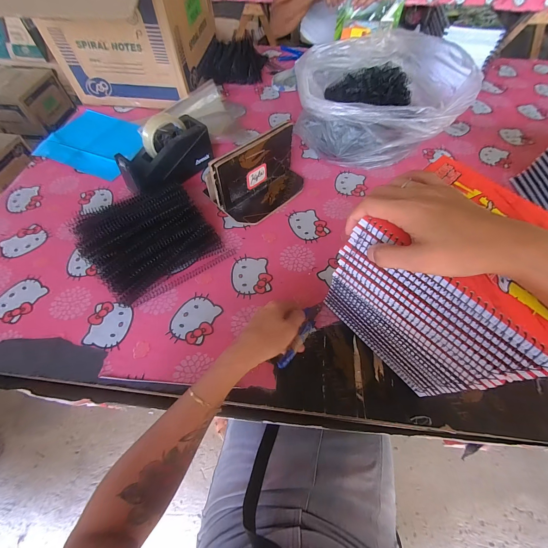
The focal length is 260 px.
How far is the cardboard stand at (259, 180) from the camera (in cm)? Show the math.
Edges: (207, 191), (291, 145)
Real size ≈ 20.0 cm
Apparent size = sqrt((291 - 207)^2 + (191 - 145)^2) = 96 px
Depth = focal length * real size / apparent size = 260 * 20.0 / 96 = 54.2 cm
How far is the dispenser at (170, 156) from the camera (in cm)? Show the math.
Edges: (124, 181), (208, 132)
Real size ≈ 21.2 cm
Apparent size = sqrt((208 - 124)^2 + (181 - 132)^2) = 97 px
Depth = focal length * real size / apparent size = 260 * 21.2 / 97 = 56.8 cm
